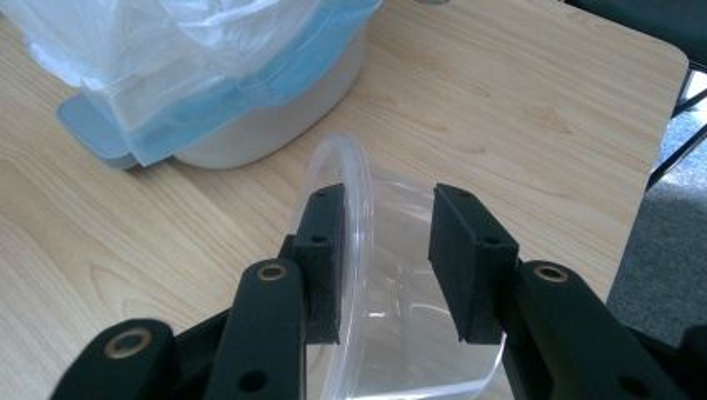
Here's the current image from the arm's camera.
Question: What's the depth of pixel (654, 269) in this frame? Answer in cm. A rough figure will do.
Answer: approximately 89 cm

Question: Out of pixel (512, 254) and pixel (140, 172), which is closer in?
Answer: pixel (512, 254)

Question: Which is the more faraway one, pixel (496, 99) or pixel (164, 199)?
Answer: pixel (496, 99)

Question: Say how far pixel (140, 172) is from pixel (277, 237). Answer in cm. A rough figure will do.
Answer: approximately 10 cm

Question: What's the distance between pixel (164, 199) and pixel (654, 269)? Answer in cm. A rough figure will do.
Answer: approximately 110 cm

